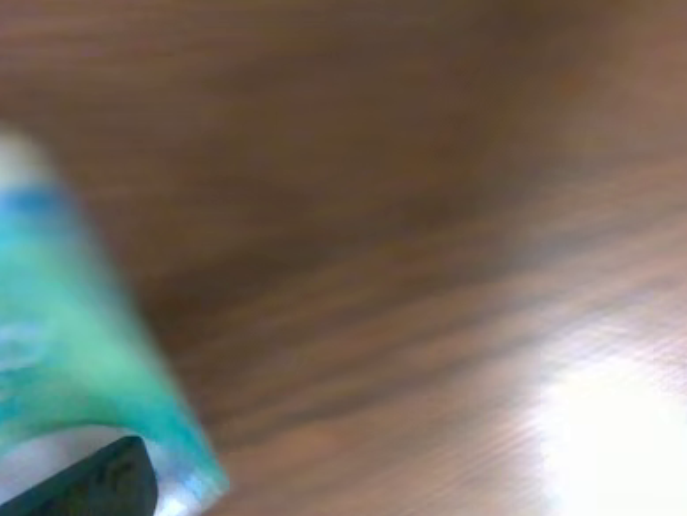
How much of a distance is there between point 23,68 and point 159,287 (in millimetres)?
51

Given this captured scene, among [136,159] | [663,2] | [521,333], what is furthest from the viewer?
[663,2]

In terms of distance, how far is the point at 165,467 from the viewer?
0.416 ft

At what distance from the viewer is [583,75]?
0.541 ft

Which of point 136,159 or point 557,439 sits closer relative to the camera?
point 136,159

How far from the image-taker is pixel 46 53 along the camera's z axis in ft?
0.413

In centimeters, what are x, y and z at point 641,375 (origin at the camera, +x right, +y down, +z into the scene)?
(9.2, 3.6, 16.5)

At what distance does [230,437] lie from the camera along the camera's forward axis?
13.1cm

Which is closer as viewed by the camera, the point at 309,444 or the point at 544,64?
the point at 309,444

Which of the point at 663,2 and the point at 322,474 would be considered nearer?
the point at 322,474

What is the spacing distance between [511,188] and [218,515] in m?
0.109

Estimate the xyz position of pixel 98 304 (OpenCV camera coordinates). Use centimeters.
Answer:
(-4.9, 1.0, 12.5)

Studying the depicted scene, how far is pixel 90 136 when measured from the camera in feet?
0.417

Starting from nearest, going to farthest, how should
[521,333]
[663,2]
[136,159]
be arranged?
[136,159], [521,333], [663,2]

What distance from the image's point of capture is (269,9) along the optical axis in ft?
0.456

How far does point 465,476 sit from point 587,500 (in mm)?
42

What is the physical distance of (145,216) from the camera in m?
0.129

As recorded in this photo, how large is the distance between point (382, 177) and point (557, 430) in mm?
86

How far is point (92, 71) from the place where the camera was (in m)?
0.128

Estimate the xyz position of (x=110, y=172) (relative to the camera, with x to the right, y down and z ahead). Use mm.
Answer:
(-48, -18, 128)

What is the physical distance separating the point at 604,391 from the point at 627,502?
3.5 cm

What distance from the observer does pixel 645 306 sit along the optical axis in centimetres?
16.7

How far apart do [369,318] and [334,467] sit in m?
0.036
